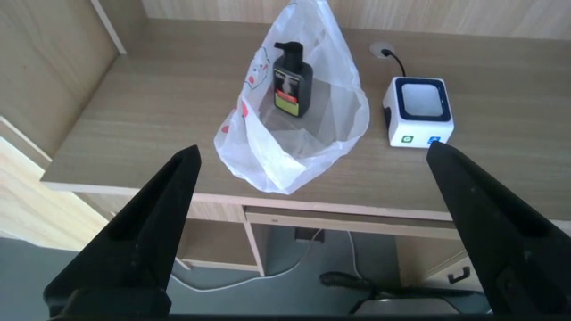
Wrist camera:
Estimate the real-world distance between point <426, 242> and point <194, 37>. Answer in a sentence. The segment joining point <426, 242> and point <194, 37> has a length of 84.7 cm.
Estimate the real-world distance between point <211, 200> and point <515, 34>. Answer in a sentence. The segment joining point <211, 200> and point <515, 34> has a length of 77.4 cm.
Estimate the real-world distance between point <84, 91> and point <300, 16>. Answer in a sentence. The segment joining point <84, 91> and point <300, 16> has a length of 43.1 cm.
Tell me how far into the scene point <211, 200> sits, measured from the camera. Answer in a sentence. Point <211, 200> has a depth from the camera of 46.7 cm.
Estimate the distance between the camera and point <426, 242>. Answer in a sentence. Seen from the camera, point <426, 242> lies at a depth of 89.3 cm.
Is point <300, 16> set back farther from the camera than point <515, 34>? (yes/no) No.
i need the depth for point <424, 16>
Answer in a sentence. Measured from the camera, point <424, 16> is 66.2 cm away.
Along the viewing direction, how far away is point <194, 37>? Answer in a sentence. The distance between the camera and point <194, 37> comes out to 68.3 cm.
